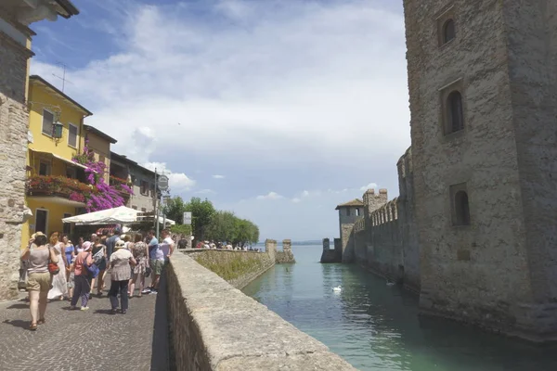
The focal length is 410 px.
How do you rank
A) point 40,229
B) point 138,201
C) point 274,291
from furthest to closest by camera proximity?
point 138,201 → point 274,291 → point 40,229

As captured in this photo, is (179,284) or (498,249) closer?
(179,284)

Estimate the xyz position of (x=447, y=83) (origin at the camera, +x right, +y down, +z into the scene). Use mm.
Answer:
(5523, -3344, 13469)

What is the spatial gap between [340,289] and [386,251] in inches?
282

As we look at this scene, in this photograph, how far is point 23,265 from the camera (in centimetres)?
1256

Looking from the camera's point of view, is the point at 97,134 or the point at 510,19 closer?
the point at 510,19

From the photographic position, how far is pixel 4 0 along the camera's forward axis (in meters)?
10.3

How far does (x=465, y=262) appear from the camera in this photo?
12.6 m

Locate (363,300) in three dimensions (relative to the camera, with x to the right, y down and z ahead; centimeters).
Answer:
(434, 585, 2109)

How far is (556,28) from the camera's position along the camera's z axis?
11414mm

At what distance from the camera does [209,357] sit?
77.4 inches

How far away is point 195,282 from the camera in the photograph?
513 centimetres

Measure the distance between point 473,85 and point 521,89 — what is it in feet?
4.81

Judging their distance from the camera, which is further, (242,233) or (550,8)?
(242,233)

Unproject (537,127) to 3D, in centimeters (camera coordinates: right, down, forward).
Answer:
(702, -157, 1118)

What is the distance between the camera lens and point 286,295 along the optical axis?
24.1 meters

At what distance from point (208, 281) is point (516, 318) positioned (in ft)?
30.2

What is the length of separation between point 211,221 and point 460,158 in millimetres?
36725

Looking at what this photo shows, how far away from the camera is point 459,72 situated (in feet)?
42.7

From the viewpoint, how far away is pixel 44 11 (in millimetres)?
10883

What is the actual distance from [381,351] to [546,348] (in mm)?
3911

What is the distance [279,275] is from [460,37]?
29.7 m

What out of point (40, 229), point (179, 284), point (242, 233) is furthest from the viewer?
point (242, 233)
